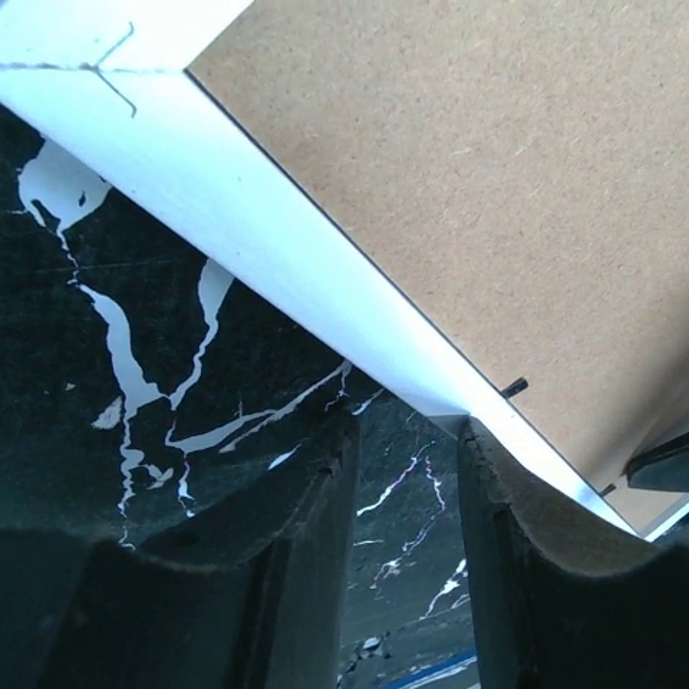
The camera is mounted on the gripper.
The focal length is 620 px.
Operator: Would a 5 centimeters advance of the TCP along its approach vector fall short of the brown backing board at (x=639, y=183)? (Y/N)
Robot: N
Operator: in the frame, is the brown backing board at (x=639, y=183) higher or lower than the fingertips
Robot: In the frame, the brown backing board at (x=639, y=183) appears higher than the fingertips.
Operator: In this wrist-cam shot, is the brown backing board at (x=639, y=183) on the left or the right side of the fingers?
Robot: The answer is right.
